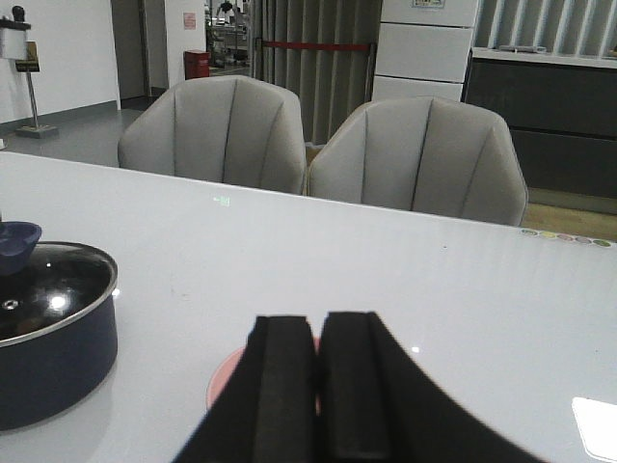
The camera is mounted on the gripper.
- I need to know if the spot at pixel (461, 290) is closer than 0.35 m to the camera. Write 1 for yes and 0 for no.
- 0
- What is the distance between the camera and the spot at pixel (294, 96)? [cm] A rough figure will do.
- approximately 123 cm
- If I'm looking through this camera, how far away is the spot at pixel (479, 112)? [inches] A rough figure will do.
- approximately 44 in
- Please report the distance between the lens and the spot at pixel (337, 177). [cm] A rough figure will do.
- approximately 113 cm
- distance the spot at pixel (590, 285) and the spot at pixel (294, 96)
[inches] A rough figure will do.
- approximately 33 in
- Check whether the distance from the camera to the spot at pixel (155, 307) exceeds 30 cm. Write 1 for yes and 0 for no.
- 1
